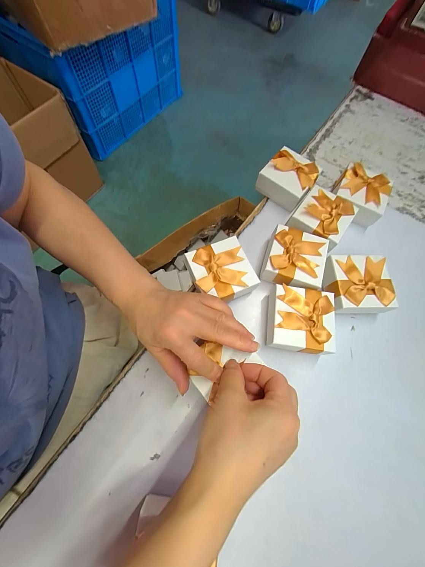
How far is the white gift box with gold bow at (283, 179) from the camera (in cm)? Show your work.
Opposite edges: (301, 155), (271, 200)
Physical size ≈ 8.1 cm
Apparent size = √((301 - 271)² + (200 - 155)²) = 54 px
Focal length ≈ 230 px
Distance from the camera = focal length × physical size / apparent size = 230 × 8.1 / 54 = 34.5 cm
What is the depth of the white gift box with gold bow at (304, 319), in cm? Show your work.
Opposite edges: (300, 287), (300, 351)
Physical size ≈ 7.6 cm
Apparent size = 351 - 287 = 64 px
Distance from the camera = focal length × physical size / apparent size = 230 × 7.6 / 64 = 27.3 cm
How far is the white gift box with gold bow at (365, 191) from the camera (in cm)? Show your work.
Opposite edges: (338, 177), (383, 212)
Physical size ≈ 8.4 cm
Apparent size = √((383 - 338)² + (212 - 177)²) = 57 px
Distance from the camera = focal length × physical size / apparent size = 230 × 8.4 / 57 = 33.9 cm
